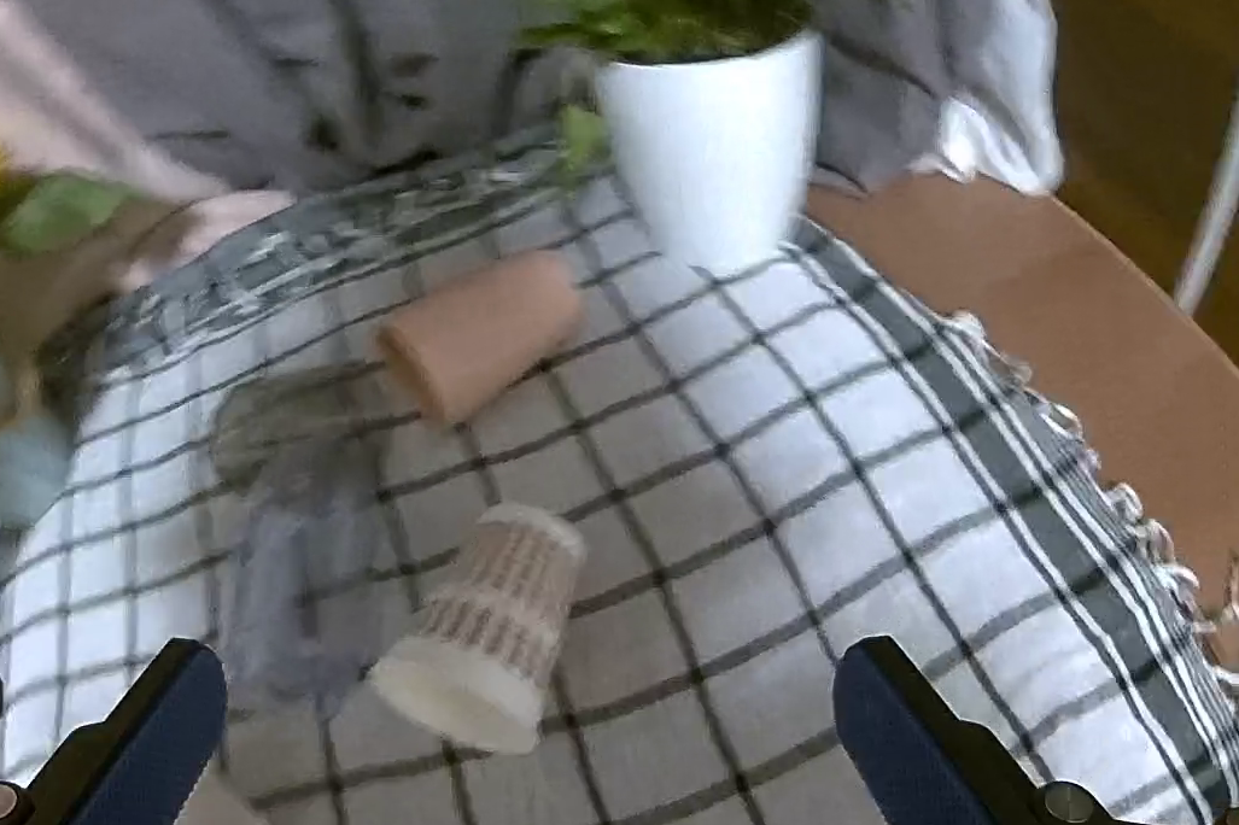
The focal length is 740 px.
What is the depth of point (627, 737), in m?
0.30
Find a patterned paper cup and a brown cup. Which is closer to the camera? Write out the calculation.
Patterned paper cup: pixel (487, 626), depth ~ 28.0 cm
Brown cup: pixel (480, 338), depth ~ 40.1 cm
Comparison: 28.0 < 40.1
Closer: patterned paper cup
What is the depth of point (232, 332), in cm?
55.0
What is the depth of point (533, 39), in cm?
35.5
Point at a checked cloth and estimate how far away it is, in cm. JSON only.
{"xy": [709, 470], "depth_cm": 37.5}
